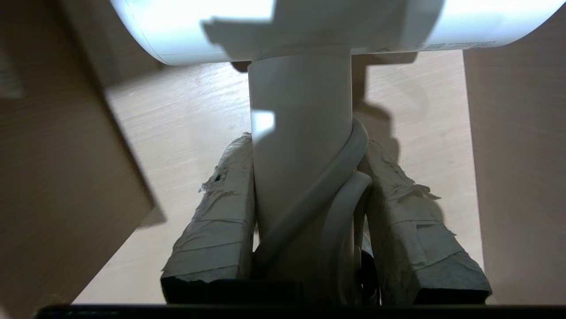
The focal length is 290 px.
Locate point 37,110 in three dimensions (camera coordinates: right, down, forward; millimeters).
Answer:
(-135, -27, 152)

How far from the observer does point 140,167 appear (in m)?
0.221

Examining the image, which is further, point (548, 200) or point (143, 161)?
point (143, 161)

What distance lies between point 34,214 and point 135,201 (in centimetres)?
7.9

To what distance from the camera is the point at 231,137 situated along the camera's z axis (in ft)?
0.702

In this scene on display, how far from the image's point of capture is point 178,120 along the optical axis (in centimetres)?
21.1

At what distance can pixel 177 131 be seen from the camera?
0.698ft

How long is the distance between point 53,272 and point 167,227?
0.309 ft

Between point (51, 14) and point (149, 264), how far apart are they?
195 millimetres

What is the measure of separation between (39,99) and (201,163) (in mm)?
103

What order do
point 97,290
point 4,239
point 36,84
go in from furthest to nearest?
1. point 97,290
2. point 36,84
3. point 4,239

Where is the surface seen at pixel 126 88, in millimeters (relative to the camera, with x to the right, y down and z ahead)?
(-114, -52, 203)

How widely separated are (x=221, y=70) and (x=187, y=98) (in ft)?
0.107

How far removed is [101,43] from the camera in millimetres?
191

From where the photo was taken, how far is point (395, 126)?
0.210m

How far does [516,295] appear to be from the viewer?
209 millimetres

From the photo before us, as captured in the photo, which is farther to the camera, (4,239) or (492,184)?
(492,184)

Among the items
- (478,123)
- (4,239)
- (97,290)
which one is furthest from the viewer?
(97,290)

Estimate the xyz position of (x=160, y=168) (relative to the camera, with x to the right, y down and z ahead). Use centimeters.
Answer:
(-9.7, 0.6, 22.1)

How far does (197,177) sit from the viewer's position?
8.80 inches

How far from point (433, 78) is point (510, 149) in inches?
2.62

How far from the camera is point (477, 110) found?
193 millimetres

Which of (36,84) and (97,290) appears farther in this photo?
(97,290)
